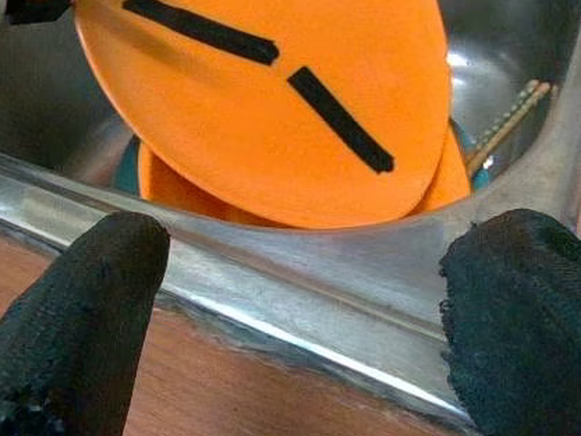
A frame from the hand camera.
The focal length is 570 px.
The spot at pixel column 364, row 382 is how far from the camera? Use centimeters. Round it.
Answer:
Somewhere near 14 centimeters.
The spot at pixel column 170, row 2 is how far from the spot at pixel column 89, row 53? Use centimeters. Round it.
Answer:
Approximately 6 centimeters.
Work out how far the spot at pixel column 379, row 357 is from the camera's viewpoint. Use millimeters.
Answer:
About 139 millimeters from the camera.
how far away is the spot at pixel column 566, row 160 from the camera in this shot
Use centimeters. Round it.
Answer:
18 centimeters or so.
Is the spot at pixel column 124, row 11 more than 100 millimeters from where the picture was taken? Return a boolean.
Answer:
true
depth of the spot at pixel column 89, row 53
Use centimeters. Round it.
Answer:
I'd estimate 28 centimeters.
